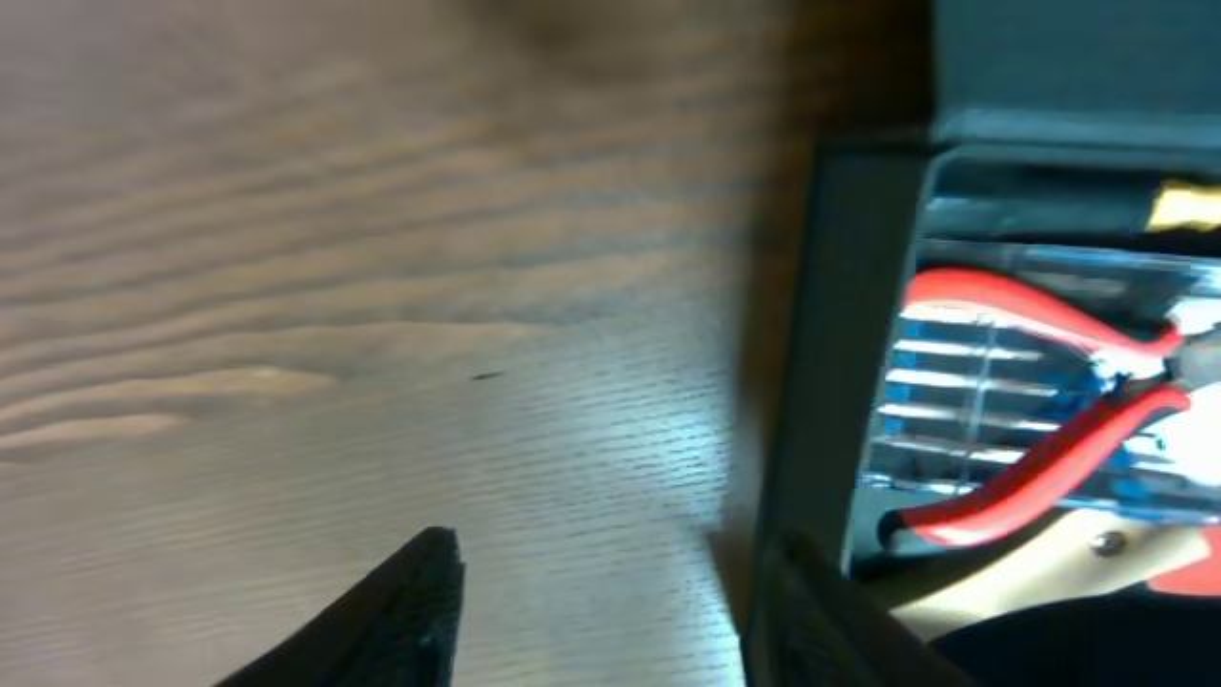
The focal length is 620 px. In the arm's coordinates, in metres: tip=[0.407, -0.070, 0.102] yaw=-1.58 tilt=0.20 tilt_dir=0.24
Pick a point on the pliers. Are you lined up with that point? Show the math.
Pliers: at (1073, 457)
Going straight down, the gripper lands at: (628, 360)
Error right in the picture ~ 0.118 m
Error up in the picture ~ -0.012 m
Picture right, in the arm's axes = (cos(yaw), sin(yaw)) = (cos(-1.58), sin(-1.58)) = (-0.009, -1.000)
Picture up, in the arm's axes = (-sin(yaw), cos(yaw)) = (1.000, -0.009)
Move = error right * picture right + error up * picture up = 0.118 * (-0.009, -1.000) + (-0.012) * (1.000, -0.009) = (-0.013, -0.118) m
Goal = tip + move = (0.407, -0.070) + (-0.013, -0.118) = (0.394, -0.188) m
Length of the move = sqrt((-0.013)**2 + (-0.118)**2) = 0.119 m
Lined up (within 0.02 m)? 0.119 >= 0.02, so no
